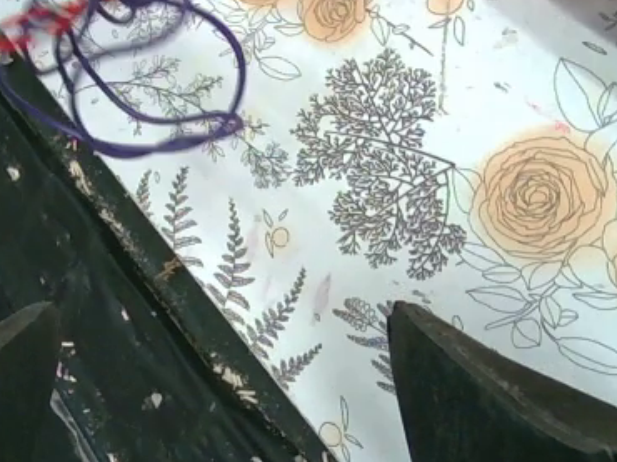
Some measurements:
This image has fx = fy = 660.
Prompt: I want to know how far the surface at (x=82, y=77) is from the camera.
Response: 31.1 cm

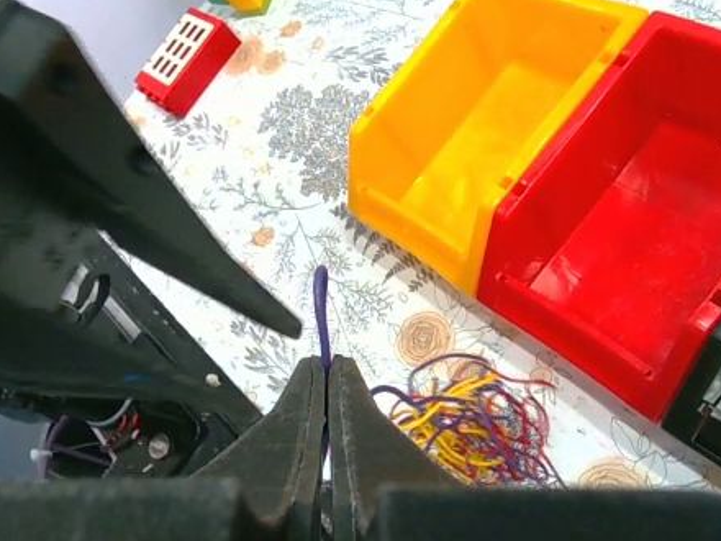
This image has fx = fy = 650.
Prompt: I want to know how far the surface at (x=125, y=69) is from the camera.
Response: 73.0 cm

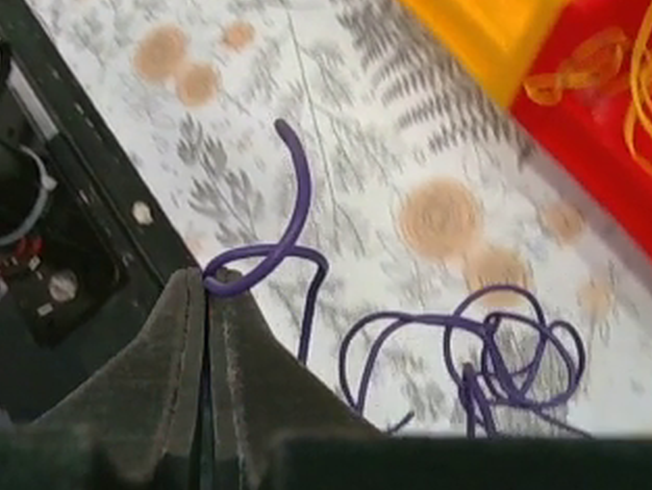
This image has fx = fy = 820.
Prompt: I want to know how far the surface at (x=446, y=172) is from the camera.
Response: 41.9 cm

